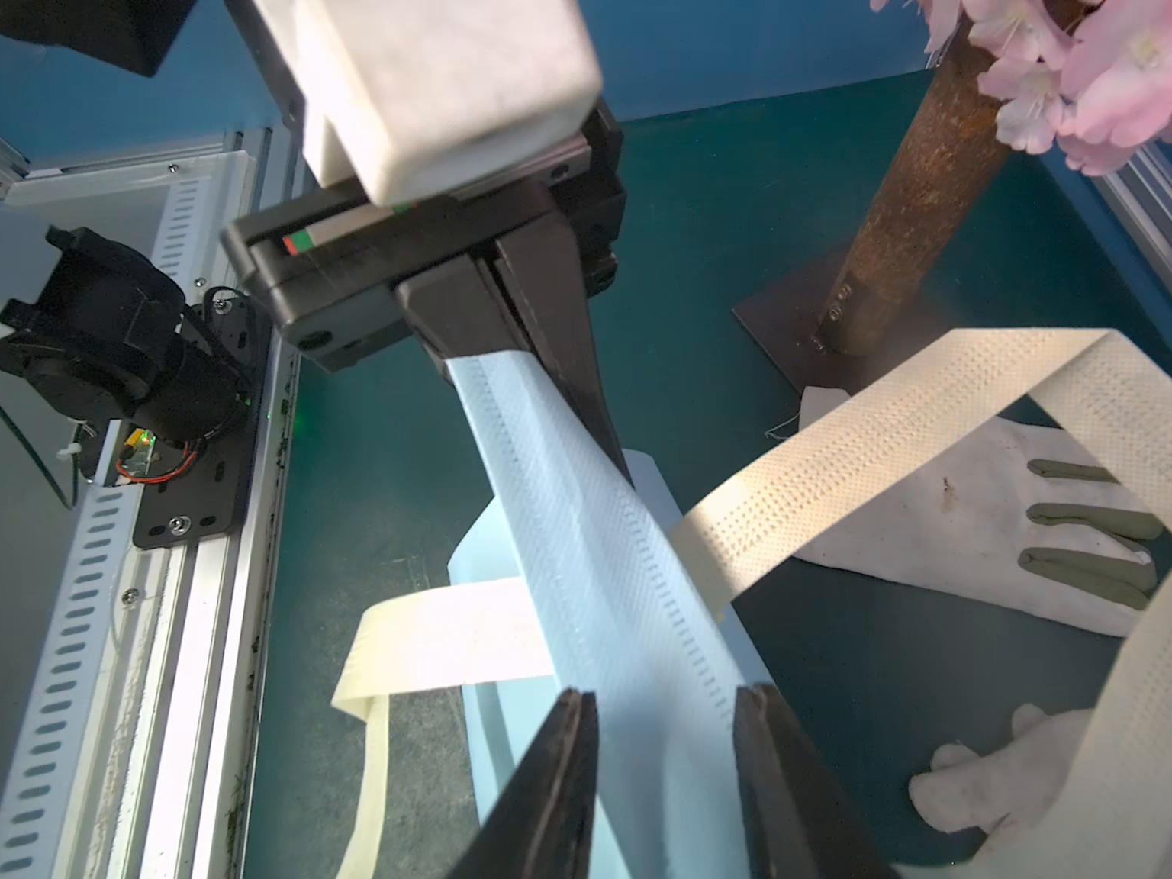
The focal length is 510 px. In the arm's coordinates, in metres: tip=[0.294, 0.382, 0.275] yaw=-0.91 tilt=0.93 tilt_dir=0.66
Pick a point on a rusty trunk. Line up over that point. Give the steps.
Rusty trunk: pixel (906, 207)
Where the gripper would land: (659, 721)
Error right in the picture ≈ 0.142 m
Error up in the picture ≈ 0.247 m
Picture right, in the arm's axes = (cos(yaw), sin(yaw)) = (cos(-0.91), sin(-0.91)) = (0.614, -0.790)
Picture up, in the arm's axes = (-sin(yaw), cos(yaw)) = (0.790, 0.614)
Move = error right * picture right + error up * picture up = 0.142 * (0.614, -0.790) + 0.247 * (0.790, 0.614) = (0.282, 0.039) m
Target = tip + move = (0.294, 0.382) + (0.282, 0.039) = (0.576, 0.421) m
Distance to move = sqrt(0.282^2 + 0.039^2) = 0.285 m
Lined up already (within 0.02 m)? 0.285 >= 0.02, so no
